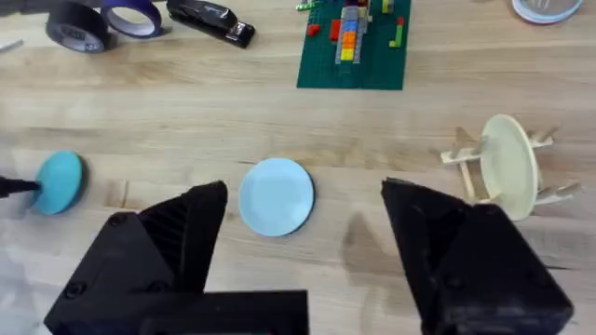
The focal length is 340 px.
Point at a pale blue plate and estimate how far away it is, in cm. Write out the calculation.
Position in the image: (276, 196)
Opposite edges: (276, 158), (276, 235)
Size in the image = 235 - 158 = 77 px
Real size ~ 11.2 cm
Depth = focal length * real size / size in the image = 340 * 11.2 / 77 = 49.5 cm
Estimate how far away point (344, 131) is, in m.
0.497
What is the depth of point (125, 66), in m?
0.650
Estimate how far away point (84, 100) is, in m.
0.656
